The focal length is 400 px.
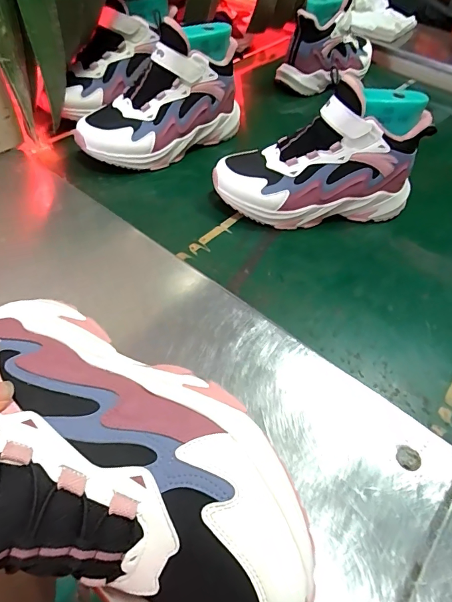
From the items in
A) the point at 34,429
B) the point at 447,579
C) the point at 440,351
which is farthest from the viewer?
the point at 440,351

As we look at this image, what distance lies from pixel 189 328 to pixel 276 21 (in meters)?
0.776

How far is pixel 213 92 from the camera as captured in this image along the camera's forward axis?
0.580 meters

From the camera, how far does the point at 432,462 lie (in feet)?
0.995

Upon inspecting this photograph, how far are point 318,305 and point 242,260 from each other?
0.339 ft

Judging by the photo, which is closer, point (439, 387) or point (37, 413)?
point (37, 413)

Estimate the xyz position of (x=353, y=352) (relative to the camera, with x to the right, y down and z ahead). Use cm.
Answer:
(12.8, 5.2, 40.4)

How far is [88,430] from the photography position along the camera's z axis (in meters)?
0.201

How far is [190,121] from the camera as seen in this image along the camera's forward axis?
22.72 inches

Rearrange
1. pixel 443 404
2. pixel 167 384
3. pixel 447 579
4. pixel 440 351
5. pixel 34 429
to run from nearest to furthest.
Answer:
pixel 34 429 < pixel 167 384 < pixel 447 579 < pixel 443 404 < pixel 440 351

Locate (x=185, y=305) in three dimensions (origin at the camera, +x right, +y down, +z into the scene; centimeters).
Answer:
(-4.0, 0.5, 40.1)

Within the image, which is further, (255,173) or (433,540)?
(255,173)

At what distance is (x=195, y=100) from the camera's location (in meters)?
0.570

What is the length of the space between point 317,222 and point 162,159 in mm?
238

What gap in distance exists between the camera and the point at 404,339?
1.365 ft

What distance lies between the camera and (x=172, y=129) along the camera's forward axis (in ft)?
1.857

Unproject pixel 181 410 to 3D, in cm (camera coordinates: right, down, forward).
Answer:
(-2.4, 5.9, 21.7)

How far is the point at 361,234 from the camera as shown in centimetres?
53.2

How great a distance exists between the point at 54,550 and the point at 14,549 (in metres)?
0.016

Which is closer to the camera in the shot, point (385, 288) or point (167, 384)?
point (167, 384)

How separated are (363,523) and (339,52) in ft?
2.641

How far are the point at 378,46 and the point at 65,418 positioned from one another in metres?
1.003

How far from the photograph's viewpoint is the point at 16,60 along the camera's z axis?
18.80 inches
